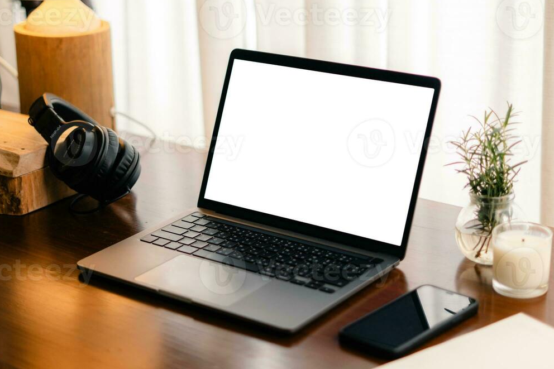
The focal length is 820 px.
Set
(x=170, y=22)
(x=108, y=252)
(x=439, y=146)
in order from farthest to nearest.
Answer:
(x=170, y=22), (x=439, y=146), (x=108, y=252)

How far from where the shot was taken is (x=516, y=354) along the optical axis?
795 mm

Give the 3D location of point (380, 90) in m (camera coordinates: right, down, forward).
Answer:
(0.13, -0.12, 1.01)

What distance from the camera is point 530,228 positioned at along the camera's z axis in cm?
92

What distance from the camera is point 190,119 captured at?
2279mm

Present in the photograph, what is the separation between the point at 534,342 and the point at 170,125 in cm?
165

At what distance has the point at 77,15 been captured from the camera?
146 centimetres

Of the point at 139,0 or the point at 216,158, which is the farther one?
the point at 139,0

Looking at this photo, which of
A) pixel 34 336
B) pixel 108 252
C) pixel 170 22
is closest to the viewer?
pixel 34 336

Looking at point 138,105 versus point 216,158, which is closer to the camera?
point 216,158

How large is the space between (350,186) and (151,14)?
1.40 metres

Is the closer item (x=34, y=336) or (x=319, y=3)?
(x=34, y=336)

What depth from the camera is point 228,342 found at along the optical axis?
85cm

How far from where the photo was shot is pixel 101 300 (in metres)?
0.94

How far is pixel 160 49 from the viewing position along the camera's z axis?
228 centimetres

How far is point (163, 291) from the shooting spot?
935 millimetres

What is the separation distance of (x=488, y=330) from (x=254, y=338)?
239 mm

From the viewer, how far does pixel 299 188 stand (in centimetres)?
105

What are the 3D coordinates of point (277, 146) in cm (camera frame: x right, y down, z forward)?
(0, -5, 107)

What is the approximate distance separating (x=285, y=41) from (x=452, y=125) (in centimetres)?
46

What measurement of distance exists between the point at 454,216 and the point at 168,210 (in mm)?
407

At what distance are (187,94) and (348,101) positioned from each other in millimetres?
1290

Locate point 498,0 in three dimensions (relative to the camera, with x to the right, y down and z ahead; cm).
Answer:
(44, -36, 162)
